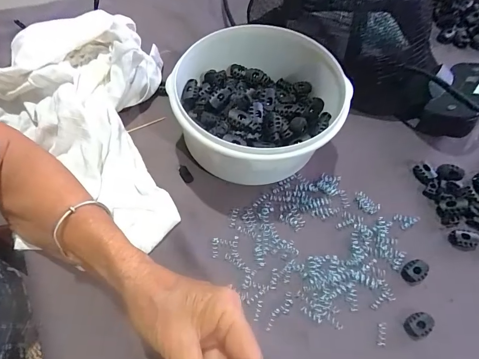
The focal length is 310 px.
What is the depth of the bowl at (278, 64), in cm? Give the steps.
Edges: (165, 88), (353, 88)
Physical size ~ 19.4 cm
Size in the image = 353 - 165 = 188 px
Distance from the camera = focal length * physical size / size in the image = 310 * 19.4 / 188 = 32.0 cm
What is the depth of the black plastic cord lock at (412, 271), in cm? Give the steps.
Edges: (400, 271), (428, 271)
Physical size ~ 2.6 cm
Size in the image = 428 - 400 = 28 px
Distance from the camera = focal length * physical size / size in the image = 310 * 2.6 / 28 = 28.8 cm
